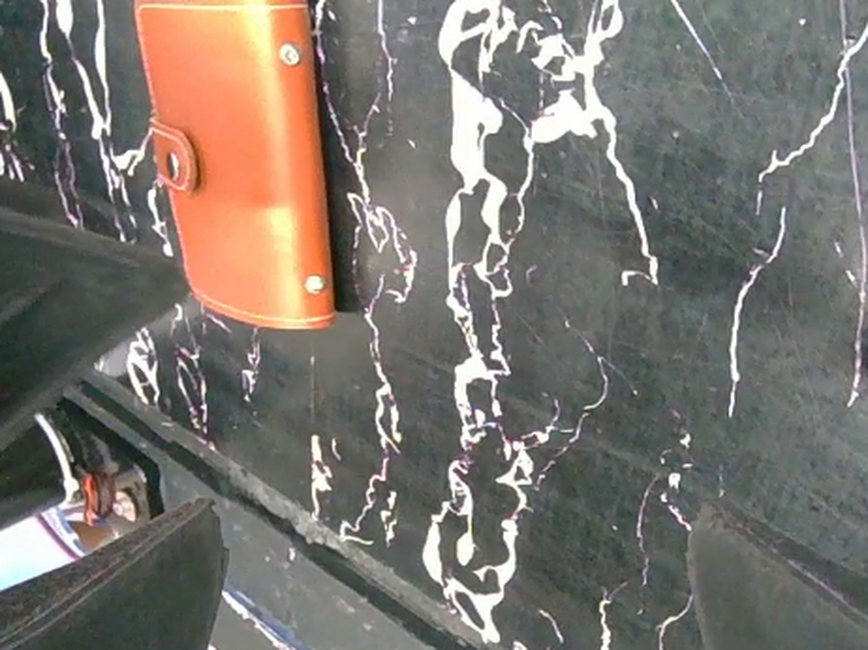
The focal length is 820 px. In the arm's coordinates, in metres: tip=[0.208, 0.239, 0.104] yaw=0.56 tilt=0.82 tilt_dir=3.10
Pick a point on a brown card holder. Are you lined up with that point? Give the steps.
Brown card holder: pixel (226, 44)
Spot straight below the gripper: (685, 366)
Gap right in the image ≈ -0.148 m
Gap up in the image ≈ 0.074 m
Image right, in the arm's axes = (cos(yaw), sin(yaw)) = (cos(0.56), sin(0.56)) = (0.847, 0.531)
Image up, in the arm's axes = (-sin(yaw), cos(yaw)) = (-0.531, 0.847)
Move = gap right * image right + gap up * image up = -0.148 * (0.847, 0.531) + 0.074 * (-0.531, 0.847) = (-0.165, -0.016) m
Goal = tip + move = (0.208, 0.239) + (-0.165, -0.016) = (0.043, 0.223) m
Distance to move = sqrt((-0.165)^2 + (-0.016)^2) = 0.166 m
Lined up (within 0.02 m)? 0.166 >= 0.02, so no
